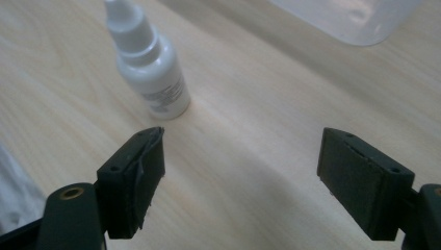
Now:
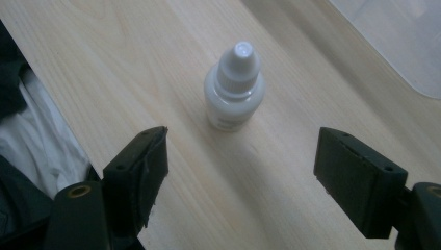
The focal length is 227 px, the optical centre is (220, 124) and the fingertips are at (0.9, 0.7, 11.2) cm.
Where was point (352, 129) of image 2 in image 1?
[295, 90]
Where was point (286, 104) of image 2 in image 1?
[224, 82]
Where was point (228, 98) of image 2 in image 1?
[132, 61]
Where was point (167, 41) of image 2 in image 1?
[102, 52]
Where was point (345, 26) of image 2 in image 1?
[265, 5]
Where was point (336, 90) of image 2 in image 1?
[270, 58]
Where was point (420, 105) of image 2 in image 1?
[355, 54]
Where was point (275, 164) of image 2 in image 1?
[222, 139]
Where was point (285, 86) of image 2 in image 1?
[220, 66]
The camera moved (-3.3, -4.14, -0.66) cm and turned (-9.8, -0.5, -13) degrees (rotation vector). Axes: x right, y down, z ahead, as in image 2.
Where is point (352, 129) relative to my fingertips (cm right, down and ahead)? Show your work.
Same point in image 1: (295, 90)
Lens distortion: small
With the camera's turn undone = (295, 90) rotated by (9.8, 0.5, 13) degrees = (310, 68)
Disparity in y = 68 - 129 = -61 px
Pixels from centre = 68 - 124 = -56 px
Depth = (focal length × move down - pixels from centre × move ahead) / disparity = (227 × (-4.14) - (-56) × (-0.66)) / (-61) = (-939.78 - 36.96) / (-61) = -976.74 / (-61) = 16.0 cm
Right of the camera = (x - centre x) × depth / focal length = (352 - 220) × 16.0 / 227 = 9.3 cm
Down from the camera = (y - centre y) × depth / focal length = (129 - 124) × 16.0 / 227 = 0.4 cm
From the fingertips = (right, down, depth) - fingertips = (9.3, 0.4, 16.0) - (0.9, 0.7, 11.2) = (8.4, -0.3, 4.8) cm
Between the fingers? no
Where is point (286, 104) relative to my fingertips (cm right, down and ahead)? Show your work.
Same point in image 1: (224, 82)
Lens distortion: small
With the camera's turn undone = (224, 82) rotated by (9.8, 0.5, 13) degrees = (241, 43)
Disparity in y = 43 - 104 = -61 px
Pixels from centre = 43 - 124 = -81 px
Depth = (focal length × move down - pixels from centre × move ahead) / disparity = (227 × (-4.14) - (-81) × (-0.66)) / (-61) = (-939.78 - 53.46) / (-61) = -993.24 / (-61) = 16.3 cm
Right of the camera = (x - centre x) × depth / focal length = (286 - 220) × 16.3 / 227 = 4.7 cm
Down from the camera = (y - centre y) × depth / focal length = (104 - 124) × 16.3 / 227 = -1.4 cm
From the fingertips = (right, down, depth) - fingertips = (4.7, -1.4, 16.3) - (0.9, 0.7, 11.2) = (3.8, -2.1, 5.1) cm
Between the fingers? no
